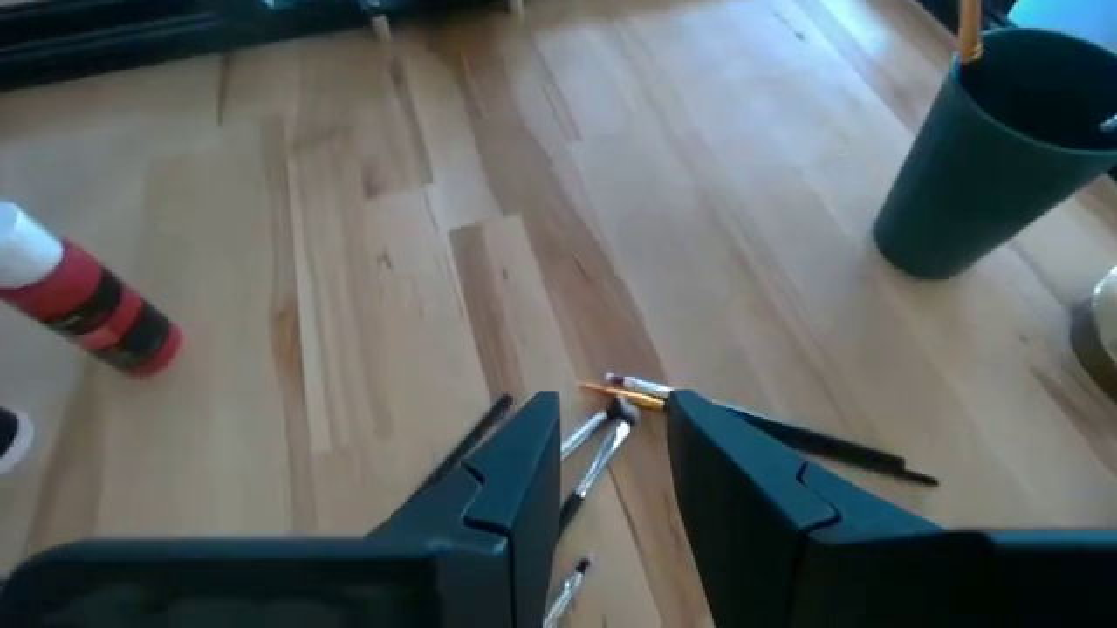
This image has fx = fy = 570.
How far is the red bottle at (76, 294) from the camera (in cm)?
24.2
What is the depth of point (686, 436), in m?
0.090
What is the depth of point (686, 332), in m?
0.298
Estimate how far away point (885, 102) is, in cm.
39.0
